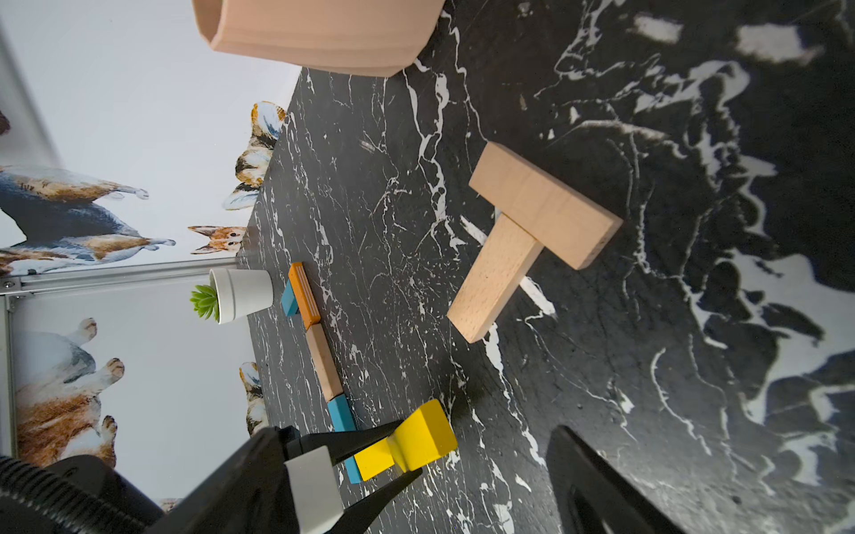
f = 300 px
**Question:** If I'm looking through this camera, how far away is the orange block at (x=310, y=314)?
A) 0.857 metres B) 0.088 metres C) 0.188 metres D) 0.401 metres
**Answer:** D)

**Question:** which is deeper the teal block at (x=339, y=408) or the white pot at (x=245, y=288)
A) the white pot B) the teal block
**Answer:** A)

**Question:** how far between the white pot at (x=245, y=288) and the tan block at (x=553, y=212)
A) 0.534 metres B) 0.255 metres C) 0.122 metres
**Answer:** A)

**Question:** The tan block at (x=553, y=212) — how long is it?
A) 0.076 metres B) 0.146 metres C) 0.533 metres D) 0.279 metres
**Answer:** A)

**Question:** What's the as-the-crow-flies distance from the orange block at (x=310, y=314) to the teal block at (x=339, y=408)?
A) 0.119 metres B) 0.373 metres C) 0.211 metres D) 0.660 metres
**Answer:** A)

